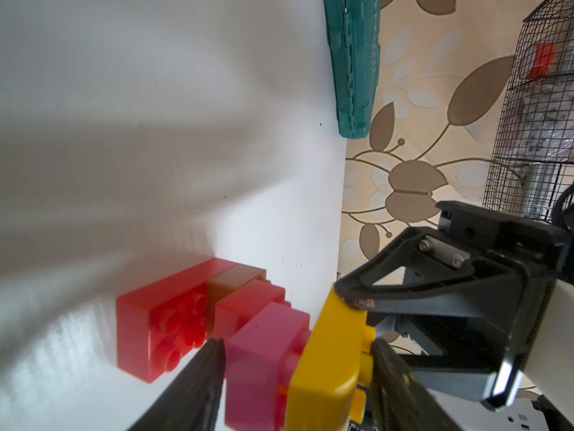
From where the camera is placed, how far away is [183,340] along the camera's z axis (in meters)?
0.109

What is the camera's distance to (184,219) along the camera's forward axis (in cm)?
13.2

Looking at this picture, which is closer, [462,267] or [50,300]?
[50,300]

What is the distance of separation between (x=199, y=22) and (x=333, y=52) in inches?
10.79

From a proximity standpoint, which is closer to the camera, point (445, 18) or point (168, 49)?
point (168, 49)

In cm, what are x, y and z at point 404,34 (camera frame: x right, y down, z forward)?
(27.0, -38.9, 53.9)

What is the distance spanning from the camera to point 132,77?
3.77 inches

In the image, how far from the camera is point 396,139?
594 millimetres

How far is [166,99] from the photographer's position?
0.362 ft

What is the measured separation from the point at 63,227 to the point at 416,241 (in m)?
0.175

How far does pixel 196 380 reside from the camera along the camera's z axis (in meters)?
0.073

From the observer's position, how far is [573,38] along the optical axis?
0.398m

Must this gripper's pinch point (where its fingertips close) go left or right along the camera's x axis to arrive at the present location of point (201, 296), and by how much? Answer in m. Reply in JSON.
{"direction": "left", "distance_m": 0.046}

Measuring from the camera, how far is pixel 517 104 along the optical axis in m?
0.407

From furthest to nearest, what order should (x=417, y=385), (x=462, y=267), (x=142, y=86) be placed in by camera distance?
(x=462, y=267) > (x=142, y=86) > (x=417, y=385)

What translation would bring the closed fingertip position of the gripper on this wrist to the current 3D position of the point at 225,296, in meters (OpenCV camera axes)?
(-0.035, -0.013, 0.026)

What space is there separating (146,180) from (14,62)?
48mm

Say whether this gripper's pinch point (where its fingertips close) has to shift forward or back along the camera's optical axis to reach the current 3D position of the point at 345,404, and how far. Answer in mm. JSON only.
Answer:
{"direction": "back", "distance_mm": 22}

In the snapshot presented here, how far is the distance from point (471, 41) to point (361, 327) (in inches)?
26.09

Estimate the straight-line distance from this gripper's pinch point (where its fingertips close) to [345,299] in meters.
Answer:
0.034

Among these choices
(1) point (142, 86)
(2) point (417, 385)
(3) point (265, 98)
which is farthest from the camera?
(3) point (265, 98)

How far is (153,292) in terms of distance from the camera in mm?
111

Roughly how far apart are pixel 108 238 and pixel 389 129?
635 millimetres

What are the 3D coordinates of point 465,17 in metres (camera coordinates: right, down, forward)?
(0.378, -0.391, 0.489)

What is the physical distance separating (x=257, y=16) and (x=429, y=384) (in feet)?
0.778

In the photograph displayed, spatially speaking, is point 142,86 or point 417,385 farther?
point 142,86

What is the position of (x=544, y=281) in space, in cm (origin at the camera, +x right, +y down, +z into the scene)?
(12.9, 3.1, 11.5)
